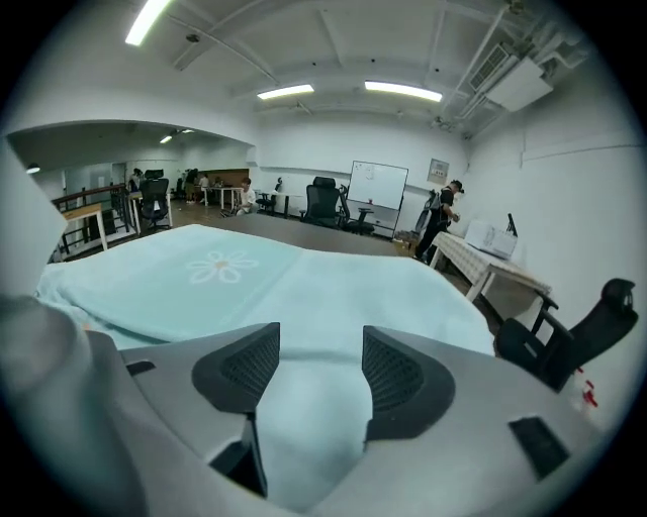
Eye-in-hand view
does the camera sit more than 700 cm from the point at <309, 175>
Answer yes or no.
no
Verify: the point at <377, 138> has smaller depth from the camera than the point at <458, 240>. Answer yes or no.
no
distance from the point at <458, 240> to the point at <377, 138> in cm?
Just about 310 cm.
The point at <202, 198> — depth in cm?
About 482 cm from the camera.
